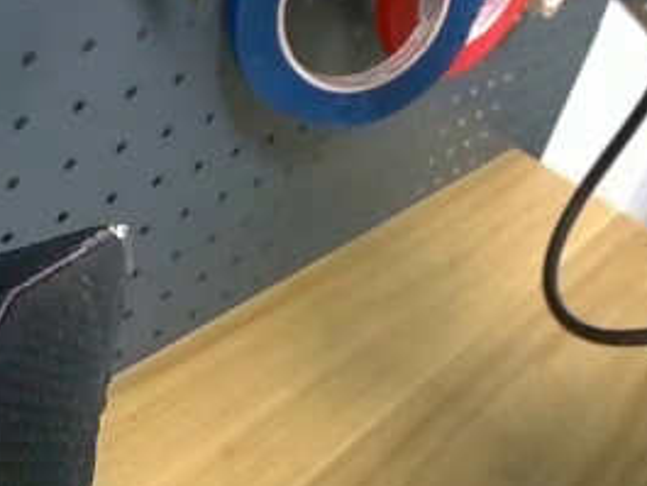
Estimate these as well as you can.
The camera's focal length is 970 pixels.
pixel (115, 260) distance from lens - 10 centimetres
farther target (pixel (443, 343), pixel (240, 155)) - pixel (443, 343)
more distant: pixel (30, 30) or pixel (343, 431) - pixel (343, 431)
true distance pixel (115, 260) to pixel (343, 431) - 36 centimetres
